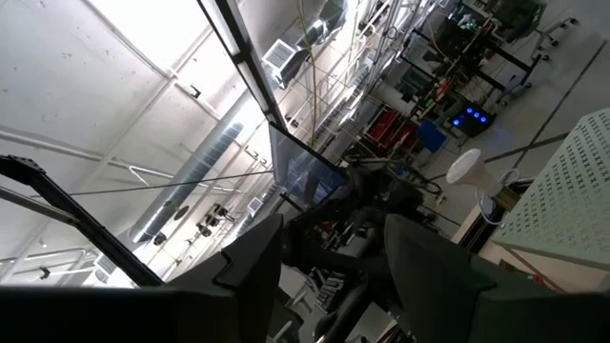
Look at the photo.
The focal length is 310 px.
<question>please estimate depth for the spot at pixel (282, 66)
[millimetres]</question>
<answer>3660 mm.</answer>
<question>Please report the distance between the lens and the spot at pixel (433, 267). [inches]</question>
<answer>2.9 in.</answer>
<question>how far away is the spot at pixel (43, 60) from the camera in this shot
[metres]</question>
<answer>1.952 m.</answer>
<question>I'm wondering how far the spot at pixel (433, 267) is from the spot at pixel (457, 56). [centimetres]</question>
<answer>504.0 cm.</answer>
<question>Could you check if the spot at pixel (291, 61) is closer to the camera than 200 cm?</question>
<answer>No.</answer>
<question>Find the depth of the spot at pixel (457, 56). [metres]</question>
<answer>4.332 m.</answer>
